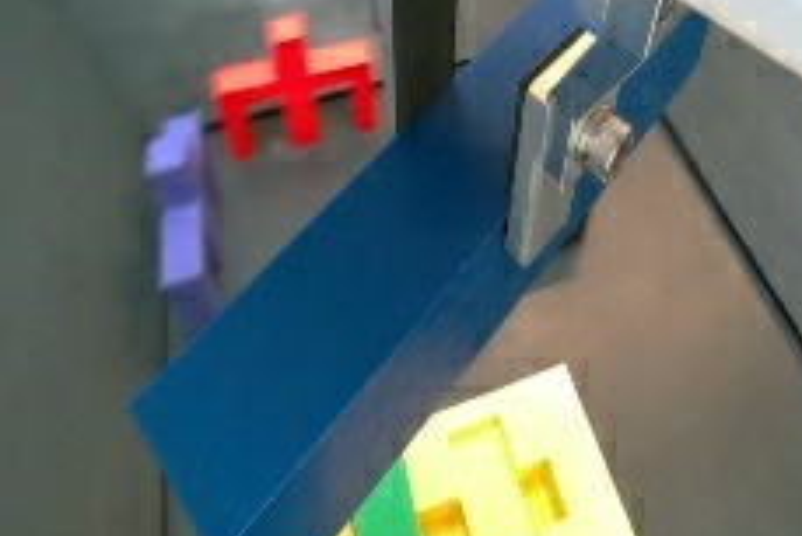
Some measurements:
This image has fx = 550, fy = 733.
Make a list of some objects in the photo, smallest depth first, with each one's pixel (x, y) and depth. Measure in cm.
purple puzzle piece: [187, 282], 43.2 cm
purple puzzle piece: [173, 162], 44.3 cm
red puzzle piece: [292, 71], 54.2 cm

